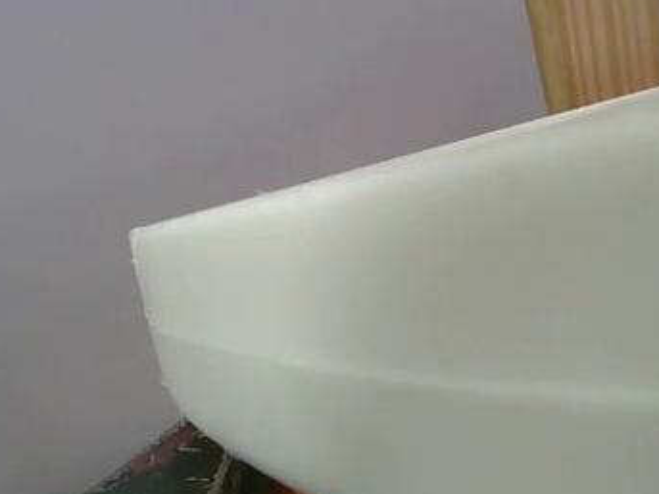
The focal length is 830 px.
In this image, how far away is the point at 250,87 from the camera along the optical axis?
25.86 inches

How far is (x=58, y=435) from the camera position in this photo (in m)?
0.73

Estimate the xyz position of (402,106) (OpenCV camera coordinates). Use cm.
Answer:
(6.3, -12.1, 71.4)

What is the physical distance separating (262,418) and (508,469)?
0.098ft

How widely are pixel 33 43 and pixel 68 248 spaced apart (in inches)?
6.38

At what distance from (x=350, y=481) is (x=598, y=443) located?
0.03 m

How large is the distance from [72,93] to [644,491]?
604mm

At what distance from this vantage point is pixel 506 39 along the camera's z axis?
2.374 feet

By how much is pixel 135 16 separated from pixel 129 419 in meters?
0.35

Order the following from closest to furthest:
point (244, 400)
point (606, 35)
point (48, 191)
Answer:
point (244, 400) → point (606, 35) → point (48, 191)

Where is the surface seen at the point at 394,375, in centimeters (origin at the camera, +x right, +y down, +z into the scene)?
(0.5, 1.1, 6.9)

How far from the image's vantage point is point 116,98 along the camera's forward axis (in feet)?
2.04

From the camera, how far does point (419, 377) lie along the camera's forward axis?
6.7cm

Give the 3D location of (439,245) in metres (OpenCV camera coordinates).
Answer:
(0.009, 0.000, 0.064)

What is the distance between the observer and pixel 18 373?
0.69 meters

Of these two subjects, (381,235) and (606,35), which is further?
(606,35)

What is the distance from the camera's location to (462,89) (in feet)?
2.39

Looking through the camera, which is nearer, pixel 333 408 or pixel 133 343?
pixel 333 408

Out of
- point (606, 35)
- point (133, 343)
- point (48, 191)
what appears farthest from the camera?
point (133, 343)

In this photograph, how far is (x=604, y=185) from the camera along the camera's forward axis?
56 mm

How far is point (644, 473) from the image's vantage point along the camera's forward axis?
5.6 cm

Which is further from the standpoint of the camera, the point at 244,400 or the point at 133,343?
the point at 133,343

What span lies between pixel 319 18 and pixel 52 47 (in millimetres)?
201
